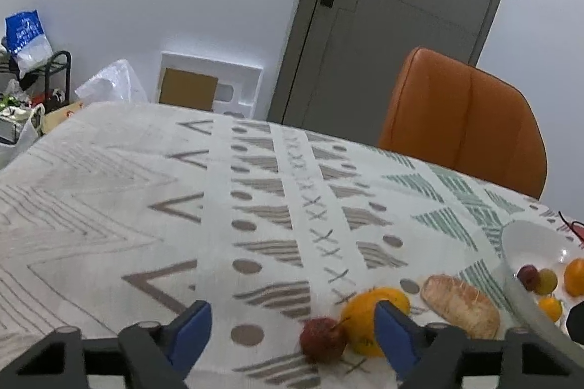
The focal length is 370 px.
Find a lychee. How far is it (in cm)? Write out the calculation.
Pixel: (323, 338)
Edge pixels: (299, 340), (347, 340)
Apparent span = 347 − 299 = 48 px
Physical span ≈ 2.6 cm
Depth = focal length × physical span ÷ apparent span = 370 × 2.6 ÷ 48 = 20.0 cm
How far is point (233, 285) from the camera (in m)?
0.22
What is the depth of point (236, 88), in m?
1.57
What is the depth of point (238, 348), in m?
0.19
